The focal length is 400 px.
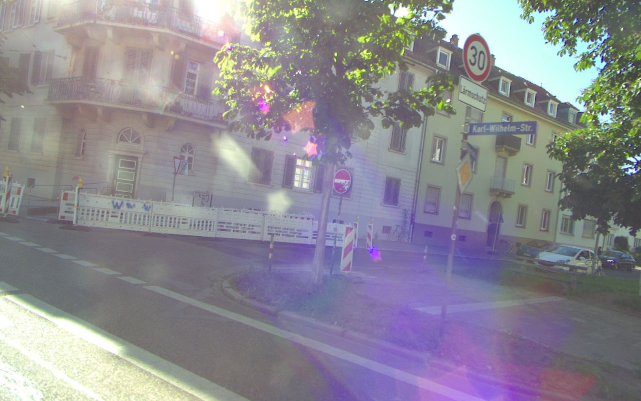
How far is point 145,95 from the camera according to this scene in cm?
1792

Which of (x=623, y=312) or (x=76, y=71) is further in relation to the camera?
(x=76, y=71)

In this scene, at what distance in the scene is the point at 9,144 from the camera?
21980 millimetres

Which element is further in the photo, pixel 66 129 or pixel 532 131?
pixel 66 129

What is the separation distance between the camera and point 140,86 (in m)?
18.0

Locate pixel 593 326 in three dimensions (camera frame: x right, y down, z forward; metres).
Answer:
(5.23, 2.32, 7.58)

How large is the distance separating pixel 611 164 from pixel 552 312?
3.63m

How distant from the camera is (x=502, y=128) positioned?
16.2 feet

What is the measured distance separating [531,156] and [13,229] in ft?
112

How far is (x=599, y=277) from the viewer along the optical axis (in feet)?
52.5

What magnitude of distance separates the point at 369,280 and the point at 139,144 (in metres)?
15.8

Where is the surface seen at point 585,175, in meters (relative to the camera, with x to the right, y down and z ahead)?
(6.45, -0.58, 9.72)

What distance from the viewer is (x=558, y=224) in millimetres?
35261

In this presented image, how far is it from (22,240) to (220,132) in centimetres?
1126

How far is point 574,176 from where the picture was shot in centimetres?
985

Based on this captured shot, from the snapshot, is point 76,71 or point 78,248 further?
point 76,71

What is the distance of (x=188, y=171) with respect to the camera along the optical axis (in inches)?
646

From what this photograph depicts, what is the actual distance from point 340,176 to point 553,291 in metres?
6.65

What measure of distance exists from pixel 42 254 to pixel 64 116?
1406 cm

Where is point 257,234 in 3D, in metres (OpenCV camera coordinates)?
(-2.44, 1.27, 15.43)

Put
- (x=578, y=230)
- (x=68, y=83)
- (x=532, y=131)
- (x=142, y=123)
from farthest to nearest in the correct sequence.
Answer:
(x=578, y=230)
(x=68, y=83)
(x=142, y=123)
(x=532, y=131)

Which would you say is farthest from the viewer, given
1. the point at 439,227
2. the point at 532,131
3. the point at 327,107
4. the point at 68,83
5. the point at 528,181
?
the point at 528,181

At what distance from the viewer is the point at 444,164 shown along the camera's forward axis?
90.1 ft
